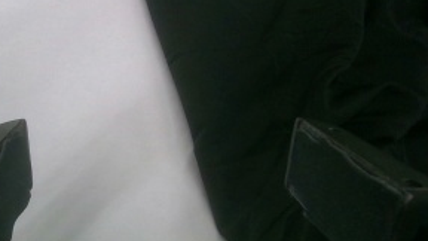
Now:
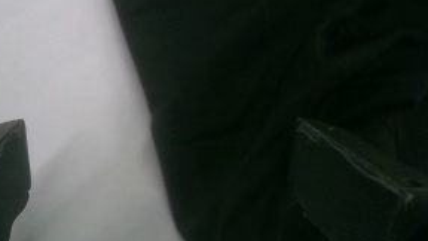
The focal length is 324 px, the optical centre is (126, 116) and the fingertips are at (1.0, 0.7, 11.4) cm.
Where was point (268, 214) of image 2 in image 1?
[295, 219]
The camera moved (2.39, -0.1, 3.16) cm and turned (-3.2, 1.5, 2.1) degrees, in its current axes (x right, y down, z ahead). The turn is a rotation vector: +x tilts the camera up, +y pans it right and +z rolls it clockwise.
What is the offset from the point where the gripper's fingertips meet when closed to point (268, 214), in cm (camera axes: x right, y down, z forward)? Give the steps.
Match in image 1: (295, 219)
Lens distortion: small
With the camera's turn undone = (295, 219) rotated by (3.2, -1.5, -2.1) degrees = (285, 192)
Disparity in y = 192 − 214 = -22 px
Pixels from centre = 192 − 116 = 76 px
Depth = (focal length × move down − pixels from centre × move ahead) ÷ disparity = (324 × (-0.1) − 76 × 3.16) ÷ (-22) = (-32.4 − 240.16) ÷ (-22) = -272.56 ÷ (-22) = 12.4 cm
Right of the camera = (x − centre x) × depth ÷ focal length = (268 − 126) × 12.4 ÷ 324 = 5.4 cm
Down from the camera = (y − centre y) × depth ÷ focal length = (214 − 116) × 12.4 ÷ 324 = 3.8 cm
From the fingertips = (right, down, depth) − fingertips = (5.4, 3.8, 12.4) − (1.0, 0.7, 11.4) = (4.4, 3.1, 1.0) cm
Would closing now pinch that exact spot? no
